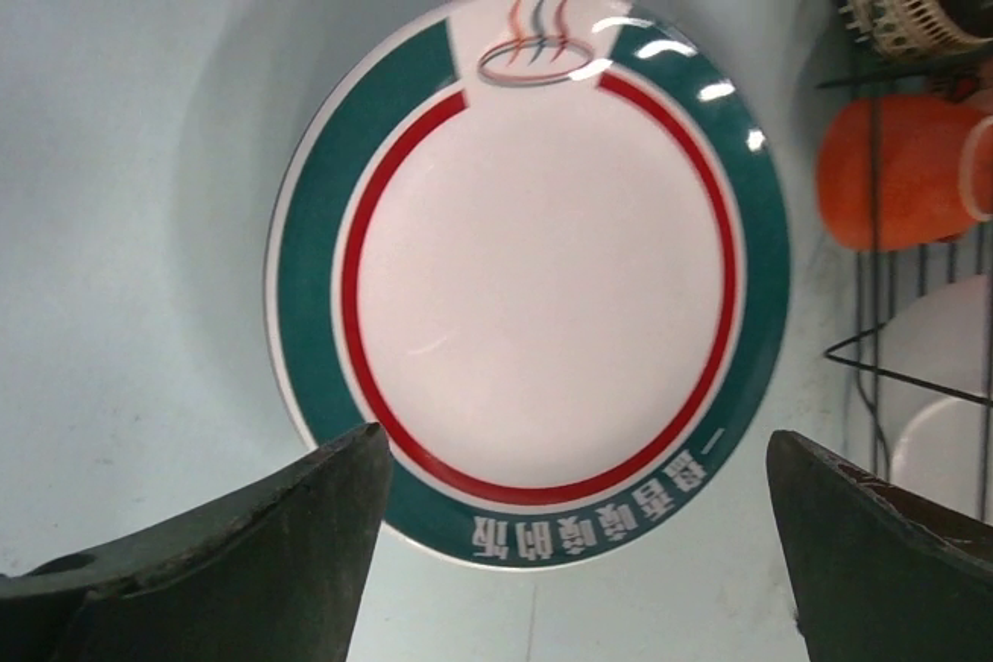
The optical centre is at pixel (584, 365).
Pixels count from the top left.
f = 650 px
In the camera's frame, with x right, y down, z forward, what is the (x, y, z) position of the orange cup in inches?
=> (4.8, -3.0, 9.7)
